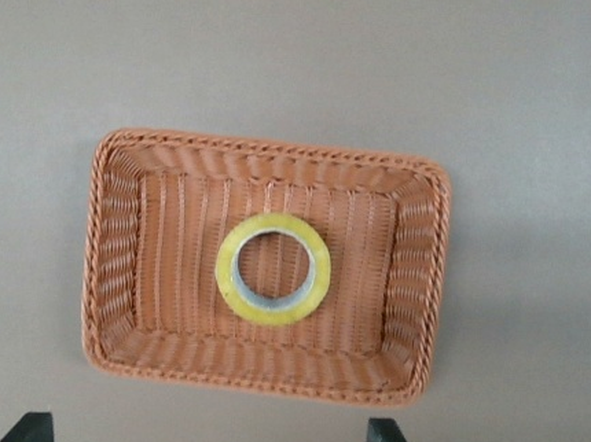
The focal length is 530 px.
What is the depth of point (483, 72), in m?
0.550
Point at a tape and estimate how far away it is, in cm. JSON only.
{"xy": [254, 308], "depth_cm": 53.7}
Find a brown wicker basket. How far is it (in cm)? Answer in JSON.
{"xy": [172, 191], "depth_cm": 57.4}
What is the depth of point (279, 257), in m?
0.576
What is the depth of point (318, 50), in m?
0.556
